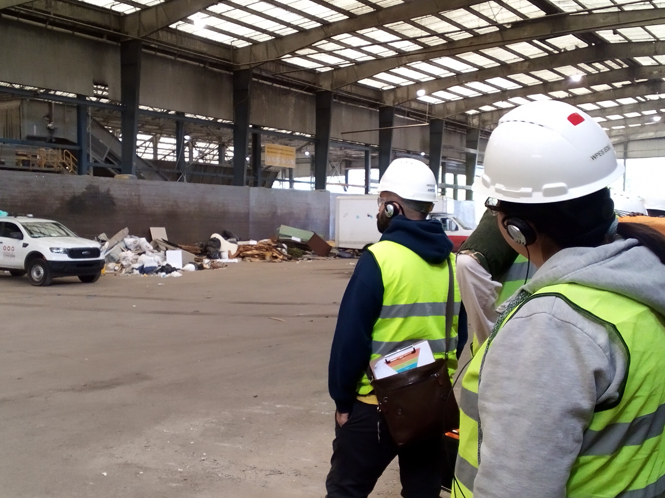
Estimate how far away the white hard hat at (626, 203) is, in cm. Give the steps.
Edges: (614, 209), (646, 209)
Actual size ~ 28.9 cm
Apparent size = 646 - 614 = 32 px
Focal length ~ 620 px
Distance from the camera = focal length * actual size / apparent size = 620 * 28.9 / 32 = 559.9 cm
